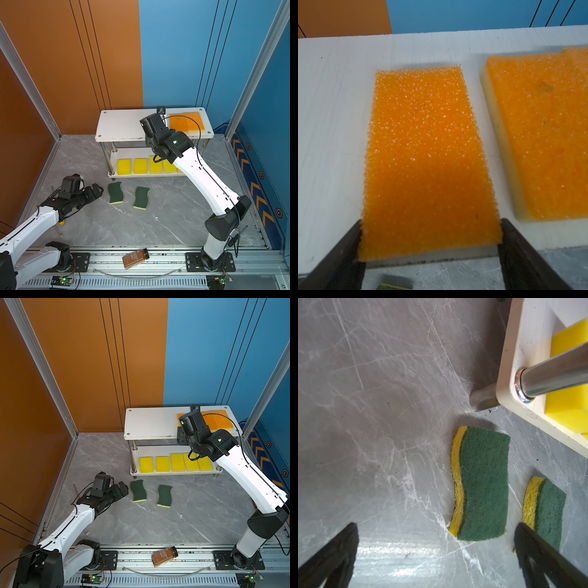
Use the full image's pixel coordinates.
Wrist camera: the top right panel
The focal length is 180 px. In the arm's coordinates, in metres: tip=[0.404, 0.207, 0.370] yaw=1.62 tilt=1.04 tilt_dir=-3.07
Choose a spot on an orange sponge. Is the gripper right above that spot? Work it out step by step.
Orange sponge: pixel (426, 159)
Going straight down, the gripper lands at: (433, 229)
Error right in the image ≈ -0.004 m
Error up in the image ≈ 0.030 m
Image right, in the arm's axes = (cos(yaw), sin(yaw)) = (cos(1.62), sin(1.62)) = (-0.049, 0.999)
Image up, in the arm's axes = (-sin(yaw), cos(yaw)) = (-0.999, -0.049)
Move = error right × image right + error up × image up = -0.004 × (-0.049, 0.999) + 0.030 × (-0.999, -0.049) = (-0.030, -0.005) m
Target = tip + move = (0.404, 0.207) + (-0.030, -0.005) = (0.374, 0.202) m
Length of the move = √((-0.030)² + (-0.005)²) = 0.030 m
Lined up (within 0.02 m)? 0.030 ≥ 0.02, so no
